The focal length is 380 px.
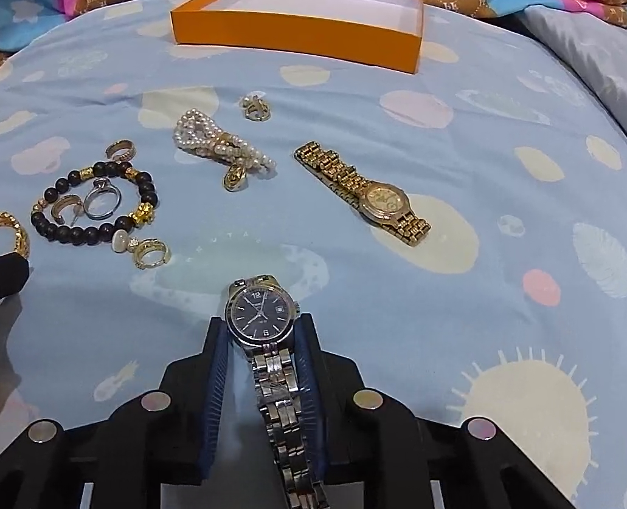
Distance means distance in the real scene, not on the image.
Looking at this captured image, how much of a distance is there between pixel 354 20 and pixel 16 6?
23.02 inches

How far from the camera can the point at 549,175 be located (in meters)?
0.188

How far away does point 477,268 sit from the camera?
147 millimetres

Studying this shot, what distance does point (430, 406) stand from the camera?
4.50 inches

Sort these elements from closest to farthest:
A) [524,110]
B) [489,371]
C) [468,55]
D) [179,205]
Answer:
[489,371], [179,205], [524,110], [468,55]

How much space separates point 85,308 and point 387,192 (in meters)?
0.136

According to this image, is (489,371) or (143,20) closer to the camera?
(489,371)

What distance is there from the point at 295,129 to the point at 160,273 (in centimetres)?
10.8

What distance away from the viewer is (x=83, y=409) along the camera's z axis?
10.4 cm

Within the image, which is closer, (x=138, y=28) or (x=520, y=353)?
(x=520, y=353)

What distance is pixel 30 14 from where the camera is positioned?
419mm

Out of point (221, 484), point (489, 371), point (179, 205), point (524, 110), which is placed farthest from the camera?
point (524, 110)

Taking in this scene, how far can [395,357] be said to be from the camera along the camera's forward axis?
0.125m

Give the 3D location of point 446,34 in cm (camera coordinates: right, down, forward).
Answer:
(14.1, -21.6, 31.6)

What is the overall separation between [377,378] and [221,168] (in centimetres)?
12.1

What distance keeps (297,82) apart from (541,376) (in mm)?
217

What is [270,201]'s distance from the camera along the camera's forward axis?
164mm

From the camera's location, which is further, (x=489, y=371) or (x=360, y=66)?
(x=360, y=66)

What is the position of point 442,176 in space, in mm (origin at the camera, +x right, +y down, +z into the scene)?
(66, -38, 180)

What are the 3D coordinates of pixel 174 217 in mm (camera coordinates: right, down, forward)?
(-61, -16, 157)

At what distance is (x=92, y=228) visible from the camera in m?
0.145

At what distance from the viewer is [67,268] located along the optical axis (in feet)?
0.451

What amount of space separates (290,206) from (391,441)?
0.117 metres
